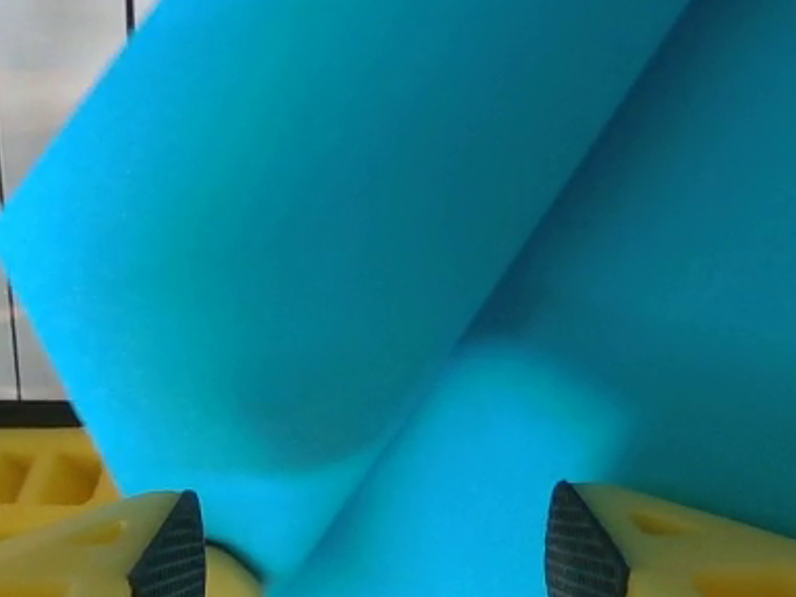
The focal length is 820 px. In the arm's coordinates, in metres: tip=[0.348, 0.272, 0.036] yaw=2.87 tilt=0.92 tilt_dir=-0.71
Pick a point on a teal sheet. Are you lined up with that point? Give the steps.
Teal sheet: pixel (757, 322)
Where the gripper would land if lowered straight down: (509, 474)
Gap right in the image: about 0.031 m
Gap up in the image: about 0.025 m
Image right, in the arm's axes = (cos(yaw), sin(yaw)) = (cos(2.87), sin(2.87)) = (-0.963, 0.268)
Image up, in the arm's axes = (-sin(yaw), cos(yaw)) = (-0.268, -0.963)
Move = gap right * image right + gap up * image up = 0.031 * (-0.963, 0.268) + 0.025 * (-0.268, -0.963) = (-0.037, -0.016) m
New position = tip + move = (0.348, 0.272) + (-0.037, -0.016) = (0.311, 0.256) m
Distance to move = sqrt((-0.037)^2 + (-0.016)^2) = 0.040 m
Lined up (within 0.02 m)? 0.040 >= 0.02, so no
